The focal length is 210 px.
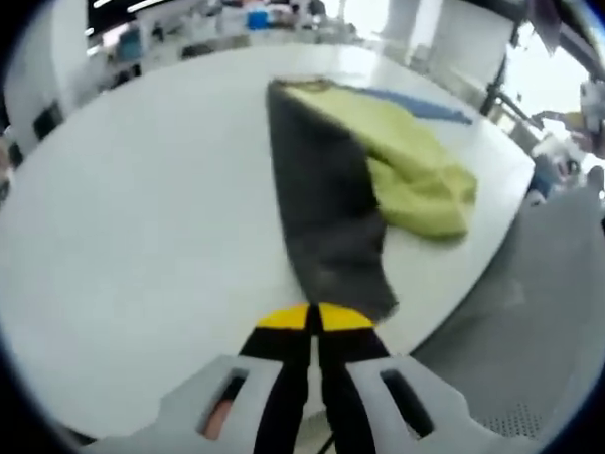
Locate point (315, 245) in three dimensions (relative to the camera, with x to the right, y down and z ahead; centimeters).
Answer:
(1.1, 1.5, 18.3)

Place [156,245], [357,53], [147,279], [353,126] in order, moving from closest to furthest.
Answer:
[147,279]
[156,245]
[353,126]
[357,53]

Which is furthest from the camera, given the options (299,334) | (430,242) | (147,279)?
(430,242)

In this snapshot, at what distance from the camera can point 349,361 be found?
0.065m

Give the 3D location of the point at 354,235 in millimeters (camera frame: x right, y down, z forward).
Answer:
(46, 7, 187)

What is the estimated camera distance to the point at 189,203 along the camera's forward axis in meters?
0.209

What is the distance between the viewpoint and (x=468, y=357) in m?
0.127

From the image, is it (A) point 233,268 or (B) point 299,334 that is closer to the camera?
(B) point 299,334

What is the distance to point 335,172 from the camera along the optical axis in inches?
8.83

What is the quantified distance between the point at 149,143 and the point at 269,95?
236 mm

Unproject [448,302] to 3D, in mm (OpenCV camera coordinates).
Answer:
(139, 75, 163)

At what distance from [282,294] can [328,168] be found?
0.141 meters

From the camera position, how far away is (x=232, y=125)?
29.8 cm

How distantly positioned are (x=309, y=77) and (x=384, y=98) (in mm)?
200

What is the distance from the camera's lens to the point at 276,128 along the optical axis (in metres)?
0.287

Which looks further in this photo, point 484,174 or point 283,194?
point 484,174

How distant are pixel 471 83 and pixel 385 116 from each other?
2308 mm

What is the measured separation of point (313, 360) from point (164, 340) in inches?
4.78

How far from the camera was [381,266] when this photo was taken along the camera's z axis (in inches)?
6.93

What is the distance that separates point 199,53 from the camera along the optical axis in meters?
2.963

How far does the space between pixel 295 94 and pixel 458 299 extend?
0.402m

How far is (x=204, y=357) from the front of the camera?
0.428 feet

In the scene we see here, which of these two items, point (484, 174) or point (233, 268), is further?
point (484, 174)
